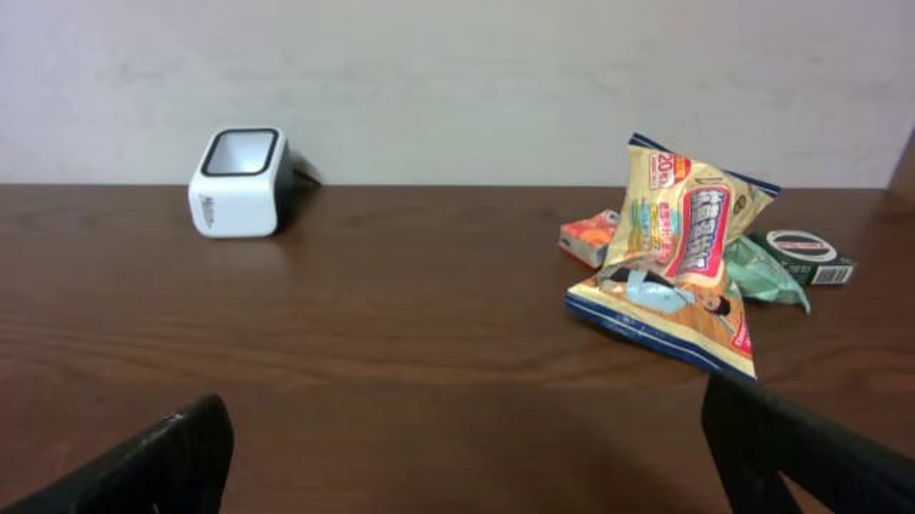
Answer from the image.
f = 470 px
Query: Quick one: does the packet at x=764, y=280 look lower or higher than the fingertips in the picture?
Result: The packet at x=764, y=280 is higher in the picture.
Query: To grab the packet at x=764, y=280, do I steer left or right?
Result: Right, that's it.
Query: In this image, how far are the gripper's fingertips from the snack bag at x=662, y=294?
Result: 27.2 centimeters.
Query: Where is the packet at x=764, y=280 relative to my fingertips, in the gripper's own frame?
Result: Measured from the fingertips in the gripper's frame, the packet at x=764, y=280 lies 25.3 centimeters to the right, 10.5 centimeters down and 26.5 centimeters forward.
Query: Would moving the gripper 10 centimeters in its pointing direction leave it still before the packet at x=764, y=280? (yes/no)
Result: Yes
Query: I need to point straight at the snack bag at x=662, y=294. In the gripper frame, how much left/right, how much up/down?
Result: You'd move 14.5 centimeters to the right and 8.9 centimeters down.
